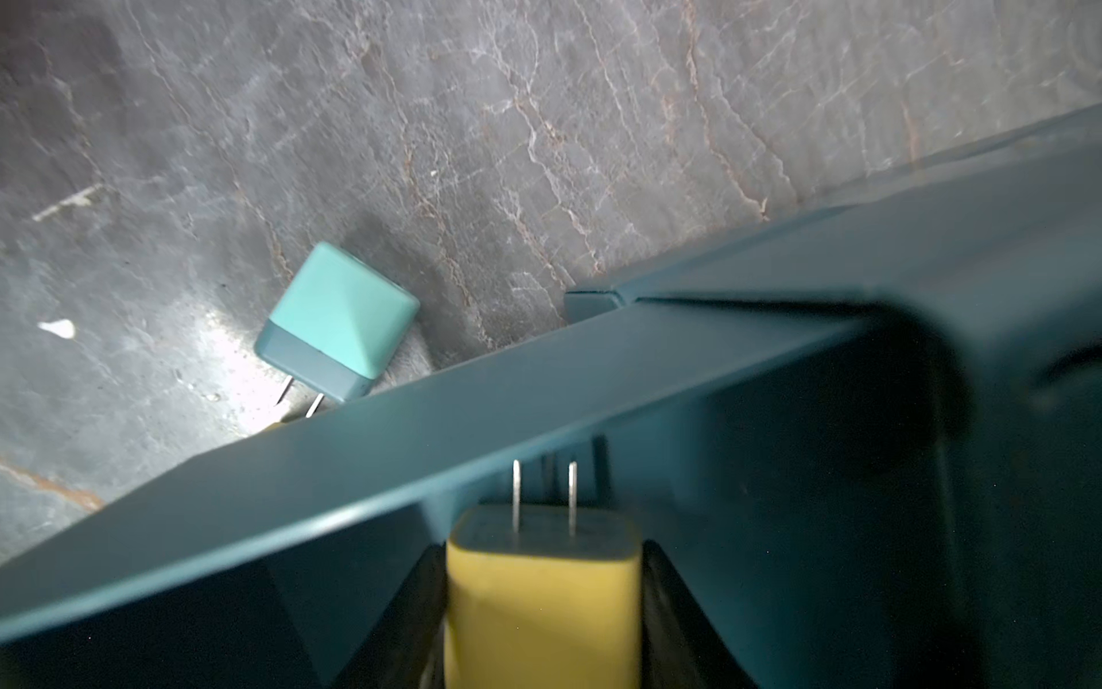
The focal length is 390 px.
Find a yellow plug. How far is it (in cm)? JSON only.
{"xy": [537, 627], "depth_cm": 8.0}
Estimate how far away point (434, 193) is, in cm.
16.5
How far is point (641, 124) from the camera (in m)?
0.177
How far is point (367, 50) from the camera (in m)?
0.154
